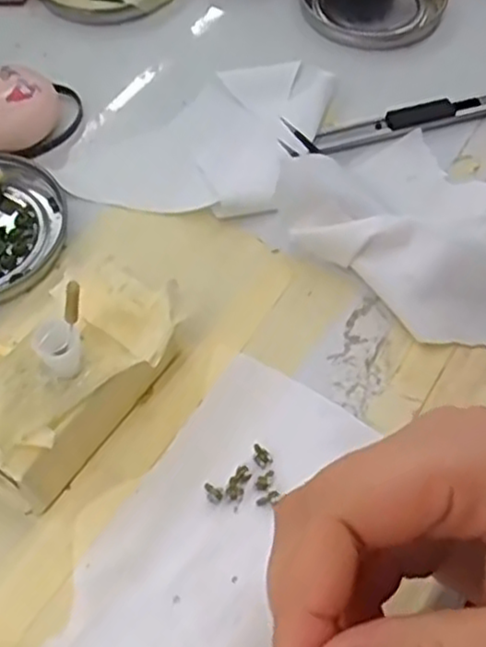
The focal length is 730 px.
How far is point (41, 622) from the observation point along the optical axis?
23.2cm

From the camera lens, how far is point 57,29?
384 mm

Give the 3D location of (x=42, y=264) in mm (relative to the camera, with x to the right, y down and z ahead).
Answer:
(-83, -25, 305)

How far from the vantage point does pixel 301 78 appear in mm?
352

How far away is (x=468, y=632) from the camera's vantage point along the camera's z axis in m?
0.152

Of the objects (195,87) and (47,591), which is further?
(195,87)

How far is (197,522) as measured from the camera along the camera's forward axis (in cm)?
24.8

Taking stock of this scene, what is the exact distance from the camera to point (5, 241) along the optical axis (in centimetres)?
31.1

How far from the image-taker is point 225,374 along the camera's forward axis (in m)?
0.276

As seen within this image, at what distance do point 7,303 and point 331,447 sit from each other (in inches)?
5.57

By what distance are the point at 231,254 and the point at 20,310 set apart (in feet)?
0.289

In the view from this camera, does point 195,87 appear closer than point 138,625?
No

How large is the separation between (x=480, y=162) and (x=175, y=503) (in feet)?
0.680

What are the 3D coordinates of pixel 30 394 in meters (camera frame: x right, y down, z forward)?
(-0.068, 0.023, 0.238)

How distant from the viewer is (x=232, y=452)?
260 millimetres

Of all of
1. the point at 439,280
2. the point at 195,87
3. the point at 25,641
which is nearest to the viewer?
the point at 25,641

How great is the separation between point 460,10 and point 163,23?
0.160m

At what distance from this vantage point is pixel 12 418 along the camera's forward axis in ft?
0.761

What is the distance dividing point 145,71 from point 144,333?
0.177 m

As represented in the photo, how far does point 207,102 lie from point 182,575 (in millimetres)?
221

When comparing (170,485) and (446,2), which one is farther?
(446,2)

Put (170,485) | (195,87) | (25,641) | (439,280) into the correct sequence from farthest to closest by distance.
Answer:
(195,87) > (439,280) > (170,485) > (25,641)

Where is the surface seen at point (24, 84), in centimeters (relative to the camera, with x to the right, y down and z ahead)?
(-9.8, -10.8, 33.1)
